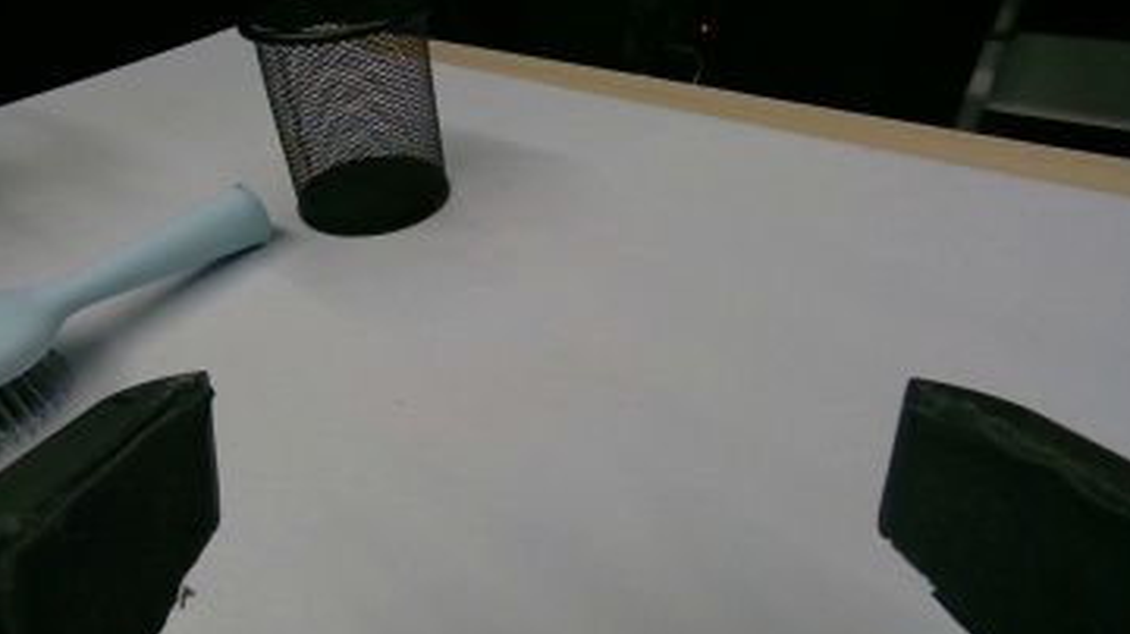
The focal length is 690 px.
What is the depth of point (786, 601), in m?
0.176
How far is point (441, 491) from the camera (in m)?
0.217
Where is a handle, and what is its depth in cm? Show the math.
Location: (224, 224)
Edge pixels: (58, 309), (263, 207)
Span in the image = √((263 - 58)² + (309 - 207)²) = 229 px
Actual span ≈ 10.3 cm
Depth = focal length · actual span / span in the image = 690 · 10.3 / 229 = 31.0 cm
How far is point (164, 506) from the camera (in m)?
0.075
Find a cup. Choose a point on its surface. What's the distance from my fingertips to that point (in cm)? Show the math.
Where the fingertips would meet: pixel (533, 381), depth ≈ 11.2 cm
Cup: pixel (340, 36), depth ≈ 28.1 cm
Ahead = object depth - fingertip depth = 28.1 - 11.2 = 16.9 cm
Right of the fingertips ≈ -6.6 cm
Down from the fingertips ≈ -13.3 cm
Total distance = √(ahead² + right² + down²) = √(16.9² + (-6.6)² + (-13.3)²) = 22.5 cm
